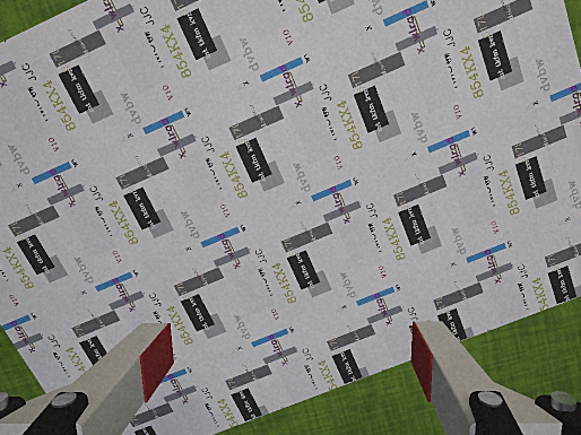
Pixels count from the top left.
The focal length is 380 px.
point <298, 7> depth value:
162 millimeters
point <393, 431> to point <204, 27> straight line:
219 millimeters
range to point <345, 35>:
163 millimeters
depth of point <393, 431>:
202 millimeters
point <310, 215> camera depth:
180 millimeters
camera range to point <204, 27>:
165 millimeters
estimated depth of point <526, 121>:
166 millimeters
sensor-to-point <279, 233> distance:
182 millimeters
